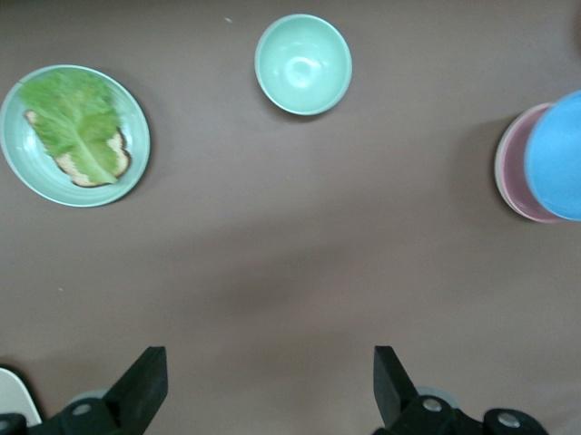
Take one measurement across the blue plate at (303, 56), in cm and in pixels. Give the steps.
True span: about 13.9 cm
Edge pixels: (255, 64), (351, 64)
Span in the image = 351 - 255 = 96 px
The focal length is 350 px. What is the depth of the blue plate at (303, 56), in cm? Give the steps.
Depth = focal length * true span / span in the image = 350 * 13.9 / 96 = 50.7 cm
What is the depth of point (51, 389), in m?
0.584
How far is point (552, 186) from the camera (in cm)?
54.7
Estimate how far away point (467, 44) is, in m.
0.567
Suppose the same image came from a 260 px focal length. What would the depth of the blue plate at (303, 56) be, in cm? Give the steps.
Depth = focal length * true span / span in the image = 260 * 13.9 / 96 = 37.6 cm
